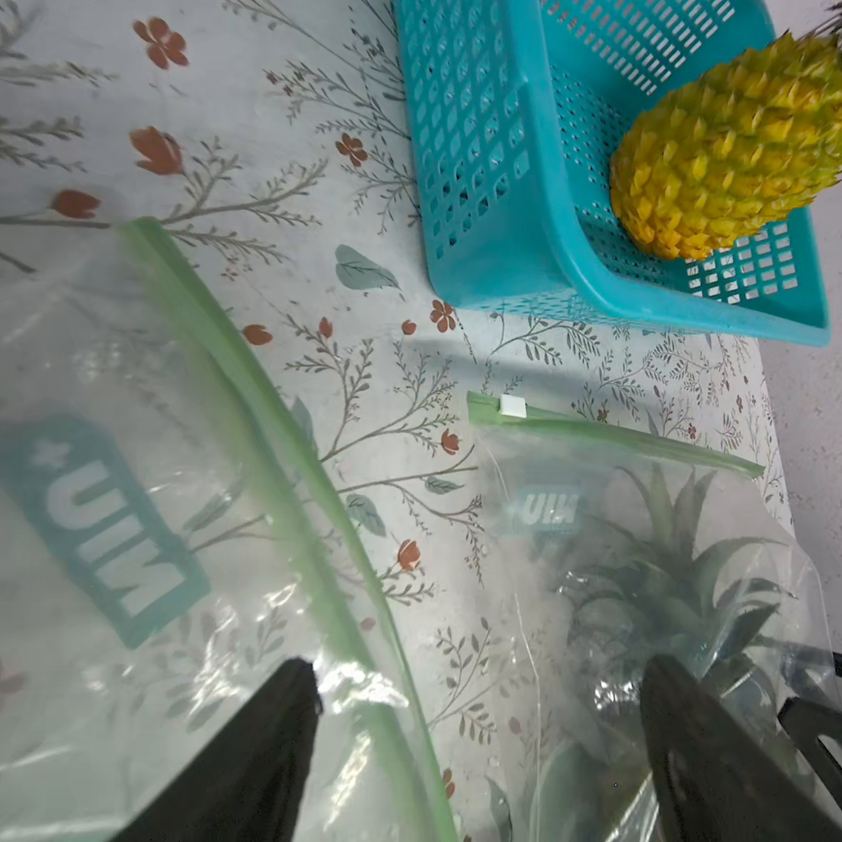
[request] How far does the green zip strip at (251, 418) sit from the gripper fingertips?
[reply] 12.3 cm
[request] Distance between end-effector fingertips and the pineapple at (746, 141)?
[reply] 31.5 cm
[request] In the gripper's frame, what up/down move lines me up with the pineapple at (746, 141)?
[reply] 9.3 cm up
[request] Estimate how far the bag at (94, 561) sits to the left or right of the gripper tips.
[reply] 11.4 cm left
